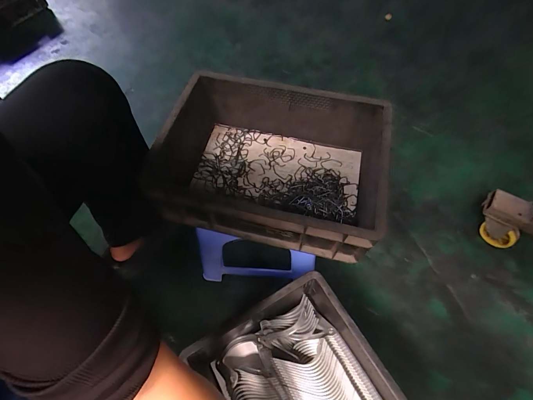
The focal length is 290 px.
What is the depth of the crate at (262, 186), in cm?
48.3
